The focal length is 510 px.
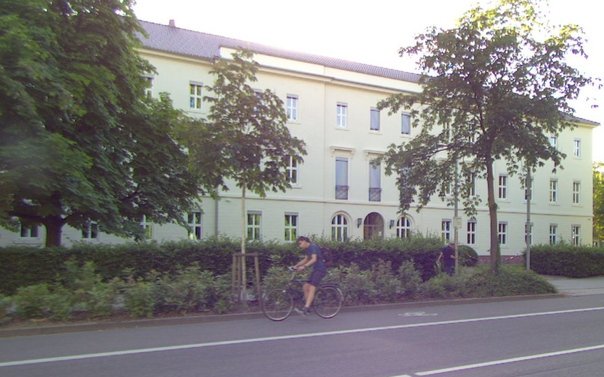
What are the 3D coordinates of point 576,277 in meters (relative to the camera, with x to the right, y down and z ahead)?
(13.07, 4.06, 22.65)

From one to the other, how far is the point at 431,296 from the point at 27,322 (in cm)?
959

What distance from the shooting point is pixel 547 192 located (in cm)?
4520

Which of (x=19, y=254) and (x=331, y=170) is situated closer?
(x=19, y=254)

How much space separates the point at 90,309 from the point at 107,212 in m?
9.96

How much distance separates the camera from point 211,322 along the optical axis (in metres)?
10.1

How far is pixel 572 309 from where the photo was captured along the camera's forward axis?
10799 mm

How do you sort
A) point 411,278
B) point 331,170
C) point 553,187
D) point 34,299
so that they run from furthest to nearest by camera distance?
point 553,187 → point 331,170 → point 411,278 → point 34,299

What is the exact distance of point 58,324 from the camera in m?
9.90

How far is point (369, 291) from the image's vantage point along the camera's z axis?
13.3m

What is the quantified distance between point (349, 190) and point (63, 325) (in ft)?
95.4

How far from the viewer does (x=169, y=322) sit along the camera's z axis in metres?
10.3

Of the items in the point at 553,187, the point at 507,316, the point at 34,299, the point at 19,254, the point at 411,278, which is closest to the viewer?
the point at 507,316

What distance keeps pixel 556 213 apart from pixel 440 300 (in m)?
37.4

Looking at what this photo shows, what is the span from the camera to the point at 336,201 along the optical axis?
37313mm

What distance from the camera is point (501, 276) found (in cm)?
1578

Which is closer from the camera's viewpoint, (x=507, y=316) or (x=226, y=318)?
(x=507, y=316)

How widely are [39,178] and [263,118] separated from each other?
23.8 feet

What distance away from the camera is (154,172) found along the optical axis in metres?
21.2

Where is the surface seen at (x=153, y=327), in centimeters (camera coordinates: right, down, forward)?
(-275, 251, 968)

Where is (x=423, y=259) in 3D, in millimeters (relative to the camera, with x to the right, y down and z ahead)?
(5210, 2920, 21215)

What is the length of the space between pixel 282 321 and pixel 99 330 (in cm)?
334

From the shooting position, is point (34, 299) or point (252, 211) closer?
point (34, 299)
